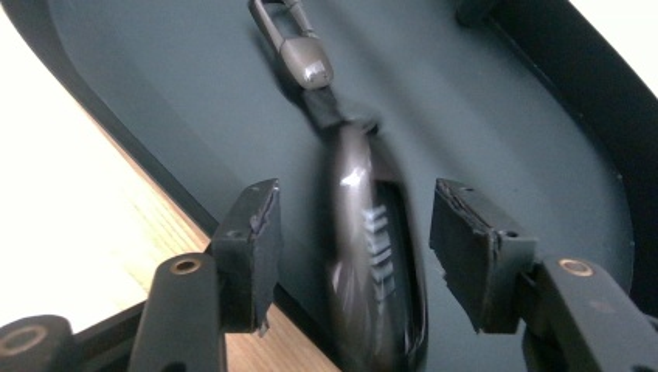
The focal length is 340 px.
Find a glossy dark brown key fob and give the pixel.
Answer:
[373, 256]

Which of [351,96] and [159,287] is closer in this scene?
[159,287]

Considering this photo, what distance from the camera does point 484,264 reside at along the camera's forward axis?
71 mm

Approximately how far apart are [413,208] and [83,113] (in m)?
0.13

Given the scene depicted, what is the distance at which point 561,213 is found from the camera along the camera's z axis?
149 mm

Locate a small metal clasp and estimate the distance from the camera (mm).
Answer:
(300, 47), 136 mm

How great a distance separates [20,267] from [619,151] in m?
0.24

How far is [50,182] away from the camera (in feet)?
0.40

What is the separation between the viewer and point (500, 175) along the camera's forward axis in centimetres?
14.8

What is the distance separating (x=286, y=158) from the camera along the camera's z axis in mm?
135

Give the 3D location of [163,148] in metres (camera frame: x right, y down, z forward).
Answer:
(-0.063, -0.015, 0.128)

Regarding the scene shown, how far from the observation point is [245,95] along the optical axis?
5.34 inches

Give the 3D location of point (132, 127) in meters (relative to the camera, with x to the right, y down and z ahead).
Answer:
(-0.074, -0.022, 0.127)

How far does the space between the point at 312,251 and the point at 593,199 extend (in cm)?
13.1

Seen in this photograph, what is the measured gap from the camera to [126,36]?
0.13 metres

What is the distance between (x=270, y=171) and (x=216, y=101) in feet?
0.12

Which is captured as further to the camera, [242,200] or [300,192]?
[300,192]

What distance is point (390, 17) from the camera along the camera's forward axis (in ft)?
0.49
